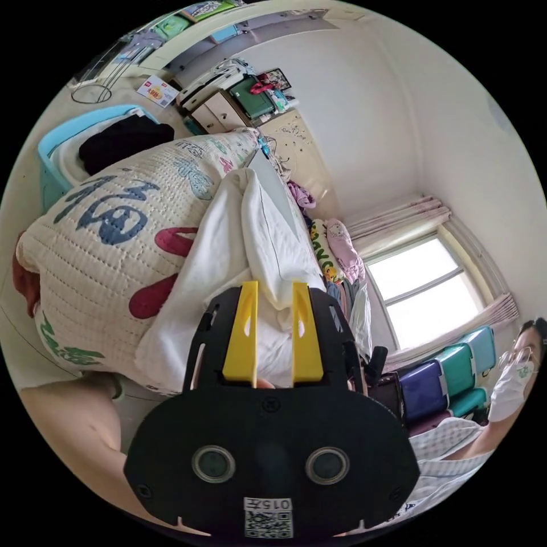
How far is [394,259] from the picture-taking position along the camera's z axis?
2.056m

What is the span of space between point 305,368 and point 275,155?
6.556 ft

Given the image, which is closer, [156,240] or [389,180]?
[156,240]

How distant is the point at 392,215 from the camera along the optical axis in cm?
201.9

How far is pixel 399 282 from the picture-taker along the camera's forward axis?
185.4 centimetres

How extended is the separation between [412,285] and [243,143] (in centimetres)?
244.3

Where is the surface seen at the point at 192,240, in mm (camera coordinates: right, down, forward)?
(-90, -41, 156)

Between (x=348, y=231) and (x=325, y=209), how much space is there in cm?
52.9

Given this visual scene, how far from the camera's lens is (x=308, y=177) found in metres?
1.979

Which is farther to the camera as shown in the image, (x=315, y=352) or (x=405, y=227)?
(x=405, y=227)

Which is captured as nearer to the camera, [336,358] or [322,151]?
[336,358]

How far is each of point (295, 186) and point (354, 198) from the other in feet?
3.747

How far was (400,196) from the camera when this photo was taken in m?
2.146

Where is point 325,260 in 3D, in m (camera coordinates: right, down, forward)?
(0.499, -0.183, 1.585)

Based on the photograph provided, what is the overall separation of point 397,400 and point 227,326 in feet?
4.365

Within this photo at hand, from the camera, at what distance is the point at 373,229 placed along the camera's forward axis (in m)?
2.097

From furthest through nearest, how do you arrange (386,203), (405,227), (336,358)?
(386,203)
(405,227)
(336,358)

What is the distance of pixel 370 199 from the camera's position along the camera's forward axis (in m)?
2.283

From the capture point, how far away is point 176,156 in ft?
0.574

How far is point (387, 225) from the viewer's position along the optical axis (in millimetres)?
2003

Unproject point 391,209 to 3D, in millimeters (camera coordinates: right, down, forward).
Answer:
(1893, -1139, 2086)

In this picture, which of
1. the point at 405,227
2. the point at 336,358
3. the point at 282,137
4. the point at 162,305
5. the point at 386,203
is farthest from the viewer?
the point at 386,203

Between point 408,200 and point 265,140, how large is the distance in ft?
8.292
